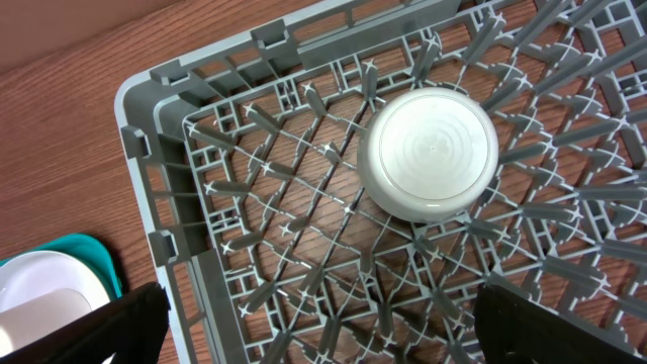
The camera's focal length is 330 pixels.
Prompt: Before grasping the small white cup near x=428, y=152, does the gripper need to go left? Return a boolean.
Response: false

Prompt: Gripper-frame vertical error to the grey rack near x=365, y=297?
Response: 17.6 cm down

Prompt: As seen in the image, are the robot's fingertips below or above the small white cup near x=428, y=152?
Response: below

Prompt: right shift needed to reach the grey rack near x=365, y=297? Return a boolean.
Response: true

